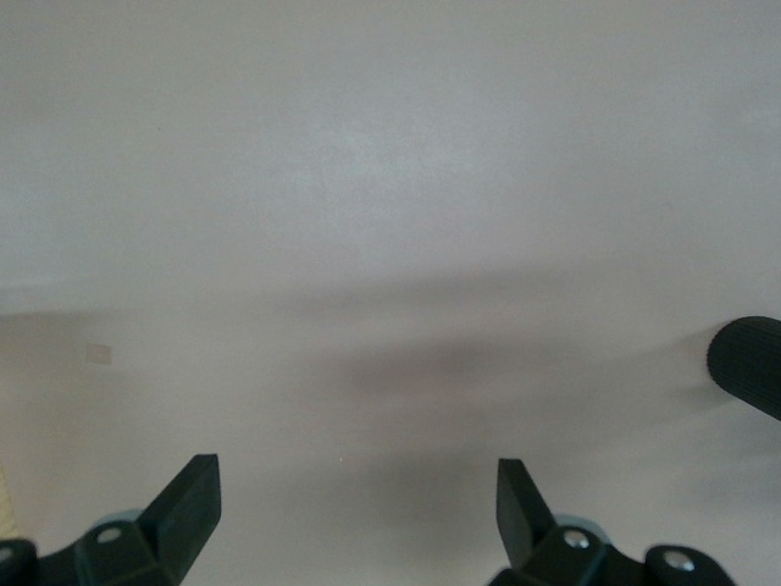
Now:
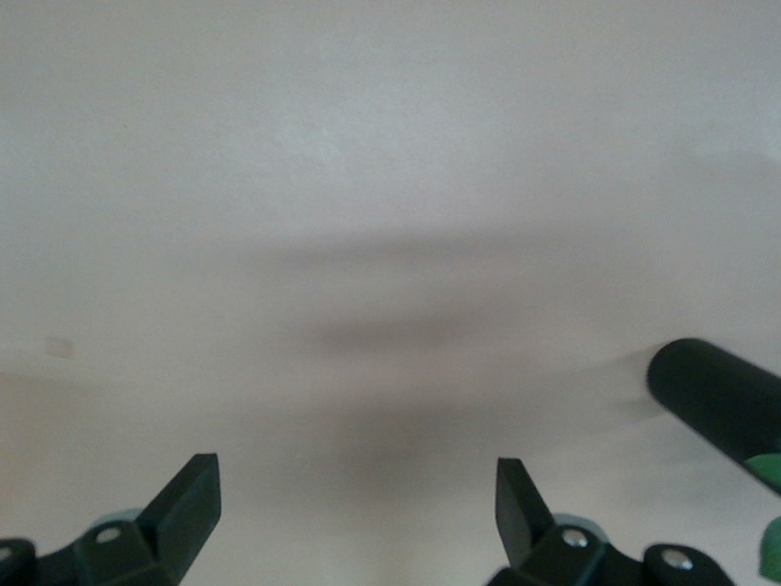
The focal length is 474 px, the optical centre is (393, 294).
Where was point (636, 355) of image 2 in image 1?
[694, 338]
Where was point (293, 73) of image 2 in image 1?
[321, 66]
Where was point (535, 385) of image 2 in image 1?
[585, 373]
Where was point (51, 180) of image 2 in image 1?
[91, 185]
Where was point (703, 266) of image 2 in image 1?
[760, 237]
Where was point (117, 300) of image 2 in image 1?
[155, 303]
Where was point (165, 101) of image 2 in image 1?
[197, 102]
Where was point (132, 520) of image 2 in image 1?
on the gripper
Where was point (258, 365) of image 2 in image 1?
[295, 363]
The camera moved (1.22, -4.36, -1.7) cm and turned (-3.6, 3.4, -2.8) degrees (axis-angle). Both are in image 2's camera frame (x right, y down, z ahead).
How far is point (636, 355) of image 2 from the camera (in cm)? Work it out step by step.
Same point in image 1: (694, 338)
Lens distortion: small
With the camera's turn undone = (694, 338) rotated by (3.6, -3.4, 2.8) degrees = (653, 320)
Disparity in y = 320 - 355 = -35 px
Pixels from centre = 320 - 294 = 26 px
Depth = (focal length * move down - pixels from centre * move ahead) / disparity = (474 * (-4.36) - 26 * (-1.7)) / (-35) = (-2066.64 - (-44.2)) / (-35) = -2022.44 / (-35) = 57.8 cm
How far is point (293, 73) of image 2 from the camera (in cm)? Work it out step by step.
Same point in image 1: (321, 66)
Lens distortion: small
With the camera's turn undone = (321, 66) rotated by (3.6, -3.4, 2.8) degrees = (302, 21)
Disparity in y = 21 - 73 = -52 px
Pixels from centre = 21 - 294 = -273 px
Depth = (focal length * move down - pixels from centre * move ahead) / disparity = (474 * (-4.36) - (-273) * (-1.7)) / (-52) = (-2066.64 - 464.1) / (-52) = -2530.74 / (-52) = 48.7 cm
